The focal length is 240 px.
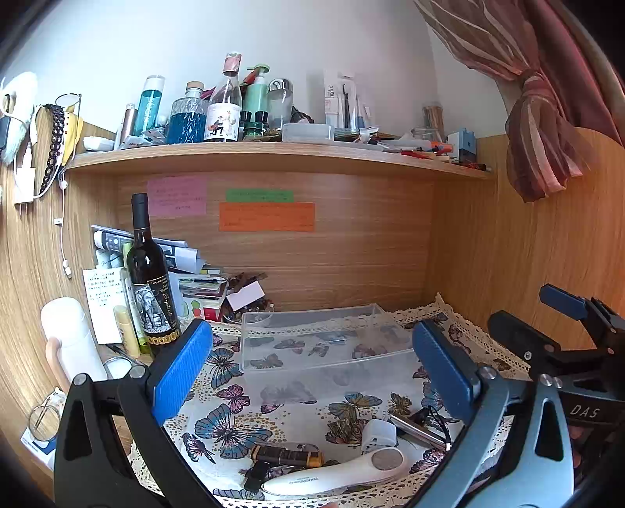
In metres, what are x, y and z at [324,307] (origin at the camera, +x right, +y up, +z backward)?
(0.028, -0.135, -0.575)

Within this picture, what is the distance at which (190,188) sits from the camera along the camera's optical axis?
0.450 metres

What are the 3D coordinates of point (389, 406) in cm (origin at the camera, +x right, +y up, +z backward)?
(11.0, -22.0, -27.9)

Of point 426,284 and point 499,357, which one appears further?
point 426,284

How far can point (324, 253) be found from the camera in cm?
54.7

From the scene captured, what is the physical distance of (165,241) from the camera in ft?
1.131

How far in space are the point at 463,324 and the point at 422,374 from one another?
0.609 feet

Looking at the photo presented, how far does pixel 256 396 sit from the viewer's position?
0.272m

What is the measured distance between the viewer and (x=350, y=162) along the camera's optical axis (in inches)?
13.21

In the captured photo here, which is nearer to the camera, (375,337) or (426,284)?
(375,337)

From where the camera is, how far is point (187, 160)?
0.972ft

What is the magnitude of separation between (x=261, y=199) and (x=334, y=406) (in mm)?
410

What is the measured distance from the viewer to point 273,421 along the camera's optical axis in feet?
0.818

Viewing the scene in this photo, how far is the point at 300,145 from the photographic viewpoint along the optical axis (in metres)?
0.273

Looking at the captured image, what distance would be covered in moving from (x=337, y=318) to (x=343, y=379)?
173 mm

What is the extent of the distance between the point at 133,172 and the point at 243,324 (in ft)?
1.251

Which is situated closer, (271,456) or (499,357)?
(271,456)

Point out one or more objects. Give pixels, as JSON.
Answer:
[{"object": "clear bin", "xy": [313, 344]}]
